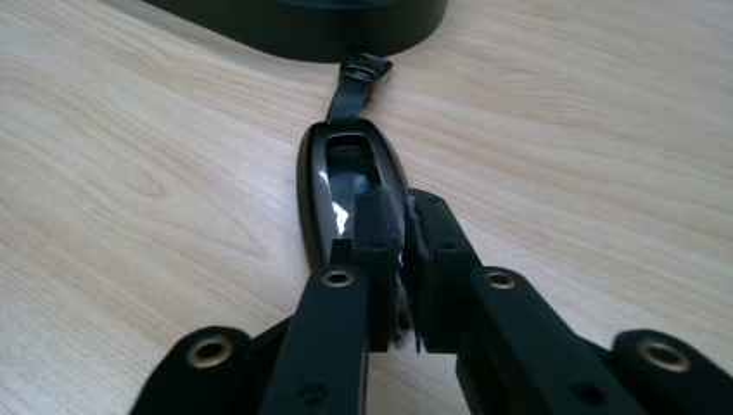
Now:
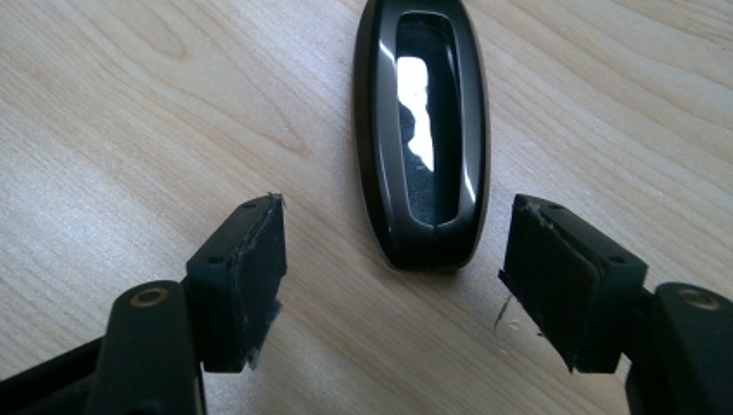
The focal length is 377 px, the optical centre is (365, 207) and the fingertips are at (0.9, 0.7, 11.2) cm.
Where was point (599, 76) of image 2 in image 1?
[502, 163]
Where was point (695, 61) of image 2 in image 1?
[576, 142]
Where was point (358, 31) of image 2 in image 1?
[299, 156]
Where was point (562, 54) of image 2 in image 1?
[468, 152]
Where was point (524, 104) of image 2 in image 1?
[446, 191]
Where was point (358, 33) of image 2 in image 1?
[299, 157]
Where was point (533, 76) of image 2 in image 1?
[449, 170]
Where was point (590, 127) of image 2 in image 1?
[507, 199]
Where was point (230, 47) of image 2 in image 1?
[200, 184]
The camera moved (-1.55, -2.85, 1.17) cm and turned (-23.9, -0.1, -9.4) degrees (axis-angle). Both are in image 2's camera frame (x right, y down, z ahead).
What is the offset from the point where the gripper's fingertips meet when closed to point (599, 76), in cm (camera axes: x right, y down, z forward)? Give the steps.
Same point in image 1: (502, 163)
Lens distortion: small
With the camera's turn undone = (502, 163) rotated by (23.9, 0.1, 9.4) degrees = (542, 14)
Disparity in y = 14 - 76 = -62 px
Pixels from centre = 14 - 207 = -193 px
Depth = (focal length * move down - pixels from centre * move ahead) / disparity = (377 * (-2.85) - (-193) * 1.17) / (-62) = (-1074.45 - (-225.81)) / (-62) = -848.64 / (-62) = 13.7 cm
Right of the camera = (x - centre x) * depth / focal length = (599 - 365) * 13.7 / 377 = 8.5 cm
Down from the camera = (y - centre y) * depth / focal length = (76 - 207) * 13.7 / 377 = -4.8 cm
Offset = (right, down, depth) - fingertips = (8.5, -4.8, 13.7) - (0.9, 0.7, 11.2) = (7.6, -5.5, 2.5) cm
Would closing now pinch that exact spot? no
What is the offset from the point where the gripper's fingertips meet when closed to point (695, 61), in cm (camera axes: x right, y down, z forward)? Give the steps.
Same point in image 1: (576, 142)
Lens distortion: small
With the camera's turn undone = (576, 142) rotated by (23.9, 0.1, 9.4) degrees = (634, 2)
Disparity in x = 634 - 695 = -61 px
Pixels from centre = 634 - 365 = 269 px
Depth = (focal length * move right - pixels from centre * move ahead) / disparity = (377 * (-1.55) - 269 * 1.17) / (-61) = (-584.35 - 314.73) / (-61) = -899.08 / (-61) = 14.7 cm
Right of the camera = (x - centre x) * depth / focal length = (695 - 365) * 14.7 / 377 = 12.9 cm
Down from the camera = (y - centre y) * depth / focal length = (61 - 207) * 14.7 / 377 = -5.7 cm
Offset = (right, down, depth) - fingertips = (12.9, -5.7, 14.7) - (0.9, 0.7, 11.2) = (12.0, -6.4, 3.5) cm
Would closing now pinch that exact spot? no
